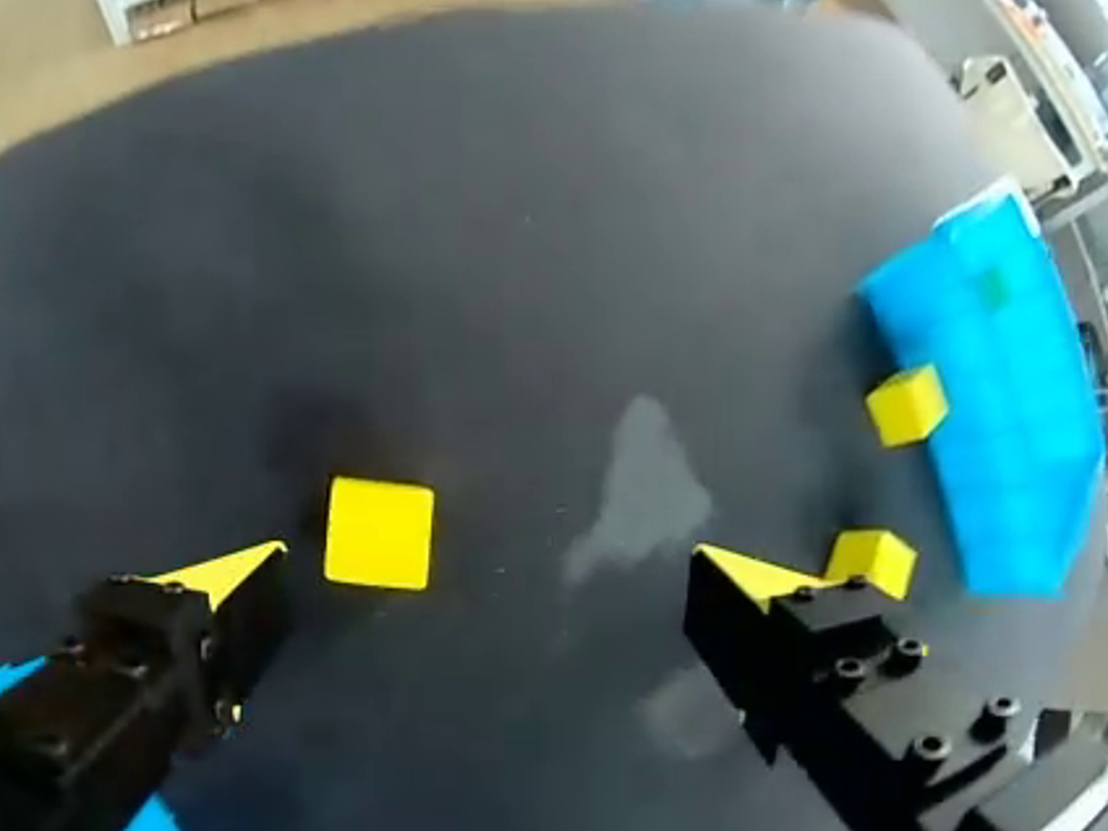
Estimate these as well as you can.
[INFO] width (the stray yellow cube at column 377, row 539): 3.1 cm
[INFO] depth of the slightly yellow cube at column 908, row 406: 21.5 cm
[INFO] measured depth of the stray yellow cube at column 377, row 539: 15.1 cm
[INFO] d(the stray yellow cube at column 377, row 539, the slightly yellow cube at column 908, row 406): 25.1 cm
